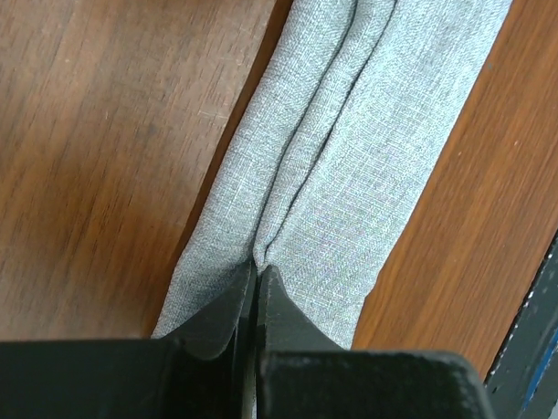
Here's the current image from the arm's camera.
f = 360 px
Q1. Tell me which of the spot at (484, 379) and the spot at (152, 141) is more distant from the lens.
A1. the spot at (484, 379)

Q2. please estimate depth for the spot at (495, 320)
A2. about 9.9 in

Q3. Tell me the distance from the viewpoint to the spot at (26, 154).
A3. about 4.4 in

